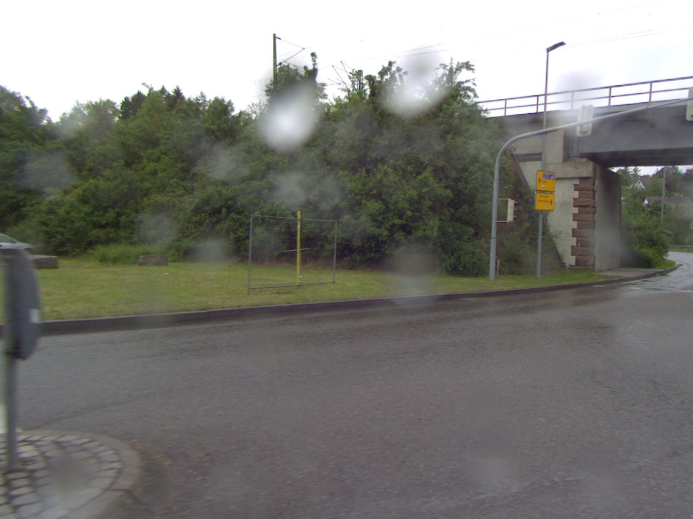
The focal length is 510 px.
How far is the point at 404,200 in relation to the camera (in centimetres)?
2061

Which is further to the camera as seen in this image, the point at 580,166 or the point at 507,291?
the point at 580,166

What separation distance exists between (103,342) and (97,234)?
2039cm

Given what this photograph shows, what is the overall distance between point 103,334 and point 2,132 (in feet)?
110

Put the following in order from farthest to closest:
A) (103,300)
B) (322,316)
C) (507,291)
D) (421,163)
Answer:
(421,163) > (507,291) > (322,316) > (103,300)

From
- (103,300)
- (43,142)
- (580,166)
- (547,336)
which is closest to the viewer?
(547,336)

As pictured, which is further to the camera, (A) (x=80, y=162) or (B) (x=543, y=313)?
(A) (x=80, y=162)

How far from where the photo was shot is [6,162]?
32834mm

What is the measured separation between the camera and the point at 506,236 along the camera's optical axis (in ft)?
79.5

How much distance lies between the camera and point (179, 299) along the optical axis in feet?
35.8

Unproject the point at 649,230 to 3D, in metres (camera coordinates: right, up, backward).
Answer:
(23.86, 2.21, -39.62)

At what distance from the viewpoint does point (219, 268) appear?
20066mm

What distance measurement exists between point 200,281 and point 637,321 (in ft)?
37.5

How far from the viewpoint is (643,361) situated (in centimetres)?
704

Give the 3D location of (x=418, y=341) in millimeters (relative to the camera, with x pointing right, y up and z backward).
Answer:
(1150, -1255, -8110)

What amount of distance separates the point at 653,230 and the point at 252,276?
124 feet

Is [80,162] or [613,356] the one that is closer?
[613,356]

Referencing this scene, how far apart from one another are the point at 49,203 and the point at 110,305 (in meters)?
21.7

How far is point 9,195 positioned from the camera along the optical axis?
104 feet

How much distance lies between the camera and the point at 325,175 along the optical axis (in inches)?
933

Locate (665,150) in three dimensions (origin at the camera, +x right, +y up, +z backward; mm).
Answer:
(18505, 6105, -29157)

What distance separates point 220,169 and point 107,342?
17845 millimetres

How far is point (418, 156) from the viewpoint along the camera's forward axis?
2296cm
